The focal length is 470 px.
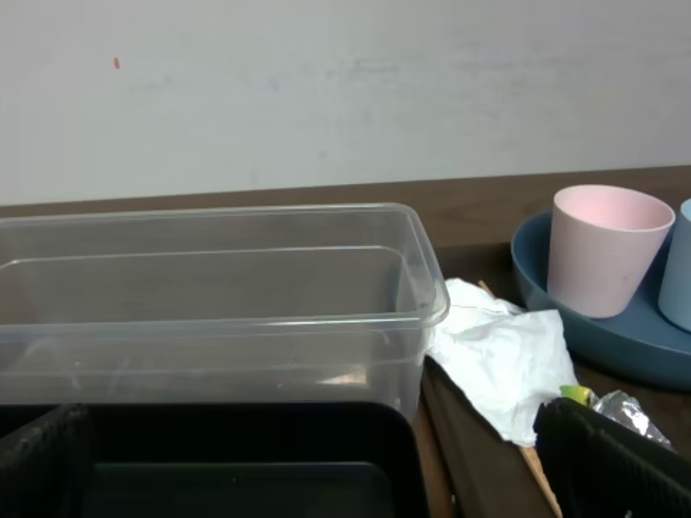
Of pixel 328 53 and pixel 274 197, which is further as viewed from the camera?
pixel 274 197

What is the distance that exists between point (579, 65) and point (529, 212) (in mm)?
191

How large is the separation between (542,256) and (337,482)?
10.00 inches

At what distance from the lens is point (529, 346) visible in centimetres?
30.2

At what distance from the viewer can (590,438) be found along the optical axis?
0.08m

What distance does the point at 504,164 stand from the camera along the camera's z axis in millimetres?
623

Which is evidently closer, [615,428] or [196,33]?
[615,428]

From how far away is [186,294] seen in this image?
0.37 meters

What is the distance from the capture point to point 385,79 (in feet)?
1.81

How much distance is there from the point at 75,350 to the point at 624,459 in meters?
0.24

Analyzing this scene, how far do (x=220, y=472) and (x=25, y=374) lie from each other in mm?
120

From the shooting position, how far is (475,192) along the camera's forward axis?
0.59 m

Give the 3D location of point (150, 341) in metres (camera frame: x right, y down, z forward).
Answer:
(-0.099, 0.042, 0.231)

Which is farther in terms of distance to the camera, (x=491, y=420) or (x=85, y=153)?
(x=85, y=153)

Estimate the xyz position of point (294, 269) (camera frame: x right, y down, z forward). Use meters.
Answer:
(-0.040, 0.008, 0.359)

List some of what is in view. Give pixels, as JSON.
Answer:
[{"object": "clear tub", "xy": [157, 308]}]

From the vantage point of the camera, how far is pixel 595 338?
12.14 inches

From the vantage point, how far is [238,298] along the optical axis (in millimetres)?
373
